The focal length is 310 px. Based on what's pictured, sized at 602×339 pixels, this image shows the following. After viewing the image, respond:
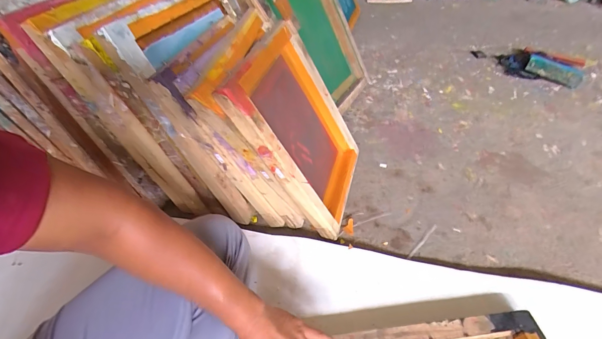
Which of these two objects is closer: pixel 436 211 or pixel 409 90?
pixel 436 211

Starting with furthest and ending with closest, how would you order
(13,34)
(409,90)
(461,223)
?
1. (409,90)
2. (461,223)
3. (13,34)

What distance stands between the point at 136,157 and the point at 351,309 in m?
0.55

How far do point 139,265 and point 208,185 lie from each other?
0.31 meters

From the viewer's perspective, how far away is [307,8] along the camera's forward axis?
2.869 feet

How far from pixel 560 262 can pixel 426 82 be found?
74.8cm

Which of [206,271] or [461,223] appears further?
[461,223]

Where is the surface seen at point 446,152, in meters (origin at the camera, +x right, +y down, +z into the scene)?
(0.427, -0.049, 0.904)

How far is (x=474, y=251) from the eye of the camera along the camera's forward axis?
692 mm

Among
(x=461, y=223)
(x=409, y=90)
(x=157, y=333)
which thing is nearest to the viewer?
(x=157, y=333)

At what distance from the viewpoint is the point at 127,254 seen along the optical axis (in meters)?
0.37

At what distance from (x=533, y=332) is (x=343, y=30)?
36.36 inches

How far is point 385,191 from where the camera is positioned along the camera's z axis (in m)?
0.81

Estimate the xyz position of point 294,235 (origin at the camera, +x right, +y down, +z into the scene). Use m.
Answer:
(-0.014, 0.150, 0.705)

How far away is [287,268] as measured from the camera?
660 millimetres

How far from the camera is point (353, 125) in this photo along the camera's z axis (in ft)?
3.29

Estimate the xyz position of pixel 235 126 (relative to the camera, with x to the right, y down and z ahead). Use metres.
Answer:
(-0.115, -0.076, 0.540)

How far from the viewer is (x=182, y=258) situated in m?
0.40

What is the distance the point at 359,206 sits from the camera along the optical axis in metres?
0.78

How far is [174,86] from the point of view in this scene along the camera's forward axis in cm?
52.7

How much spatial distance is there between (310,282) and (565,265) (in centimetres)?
54.9

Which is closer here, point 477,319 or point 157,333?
point 157,333

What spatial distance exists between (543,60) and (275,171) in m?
1.14
